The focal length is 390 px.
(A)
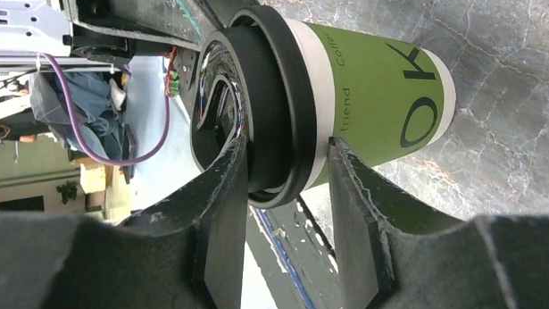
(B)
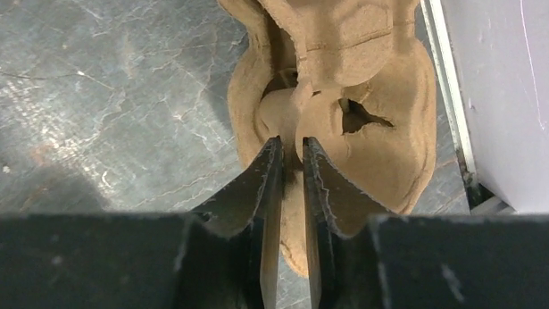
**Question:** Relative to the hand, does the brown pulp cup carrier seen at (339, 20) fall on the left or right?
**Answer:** right

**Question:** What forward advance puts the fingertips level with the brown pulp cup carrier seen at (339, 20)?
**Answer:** 3.6cm

